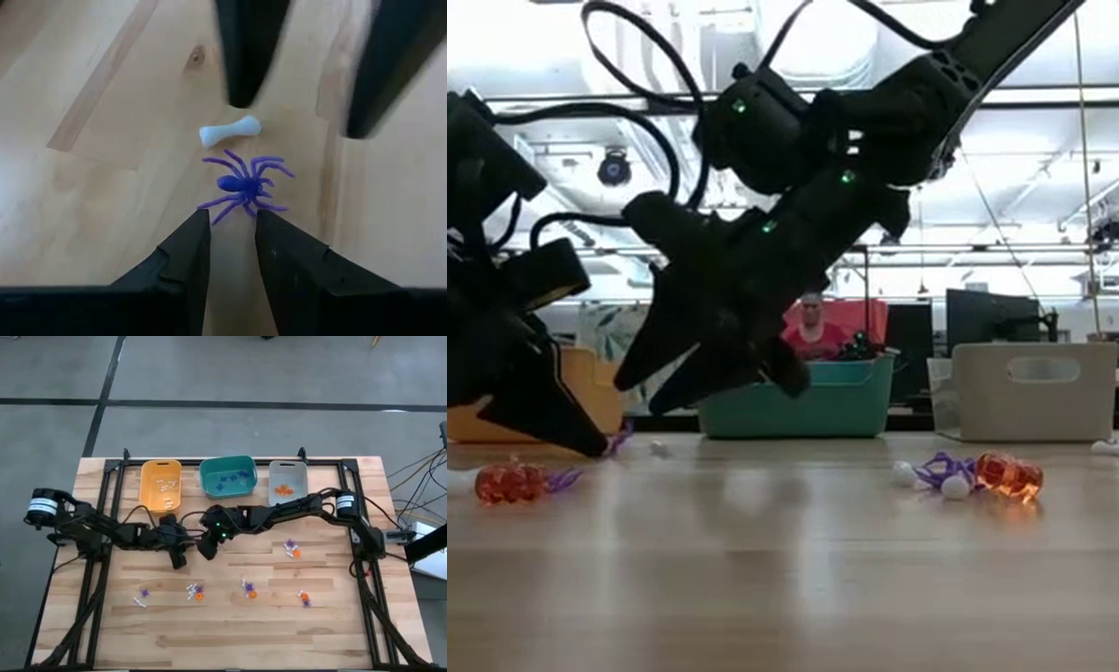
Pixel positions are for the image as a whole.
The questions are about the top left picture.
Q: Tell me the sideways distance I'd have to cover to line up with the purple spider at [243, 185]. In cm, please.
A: Right by 0.4 cm.
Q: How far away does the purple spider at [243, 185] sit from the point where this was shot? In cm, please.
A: About 11.2 cm.
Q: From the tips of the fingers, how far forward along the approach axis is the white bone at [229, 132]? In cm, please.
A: About 2.5 cm.
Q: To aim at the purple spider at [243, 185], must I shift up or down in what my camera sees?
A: Up.
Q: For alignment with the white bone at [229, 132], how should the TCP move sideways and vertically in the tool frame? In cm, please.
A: Left by 0.1 cm, then up by 2.8 cm.
